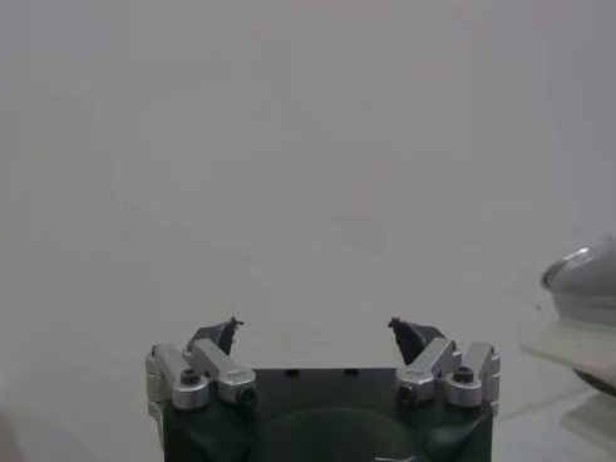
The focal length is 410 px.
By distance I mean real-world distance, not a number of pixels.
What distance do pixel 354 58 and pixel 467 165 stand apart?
211 mm

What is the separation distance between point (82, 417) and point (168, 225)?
0.285 m

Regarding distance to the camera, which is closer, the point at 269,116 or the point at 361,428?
the point at 361,428

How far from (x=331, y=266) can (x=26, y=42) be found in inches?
19.32

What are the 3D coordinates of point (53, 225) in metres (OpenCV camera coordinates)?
(-0.334, -0.007, 0.526)

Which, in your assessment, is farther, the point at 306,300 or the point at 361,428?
the point at 306,300

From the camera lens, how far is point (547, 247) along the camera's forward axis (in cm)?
58.4

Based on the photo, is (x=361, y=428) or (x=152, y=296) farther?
(x=152, y=296)

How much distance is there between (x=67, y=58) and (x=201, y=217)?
268 millimetres

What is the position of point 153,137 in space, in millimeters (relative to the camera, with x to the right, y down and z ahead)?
(-202, -122, 532)

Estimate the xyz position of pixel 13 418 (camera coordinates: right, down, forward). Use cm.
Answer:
(-39.7, 25.2, 53.5)

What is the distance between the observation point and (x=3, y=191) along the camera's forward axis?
519mm

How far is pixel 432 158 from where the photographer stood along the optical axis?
56.8cm

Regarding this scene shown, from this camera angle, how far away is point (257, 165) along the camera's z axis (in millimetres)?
545

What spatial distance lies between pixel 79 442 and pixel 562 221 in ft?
2.392

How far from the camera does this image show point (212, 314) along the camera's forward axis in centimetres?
54.6

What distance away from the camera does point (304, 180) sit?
55.1 centimetres

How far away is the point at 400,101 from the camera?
0.562 m

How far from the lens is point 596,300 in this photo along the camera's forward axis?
28.1cm

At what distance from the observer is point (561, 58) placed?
0.589 metres

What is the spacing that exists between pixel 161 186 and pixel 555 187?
1.774ft
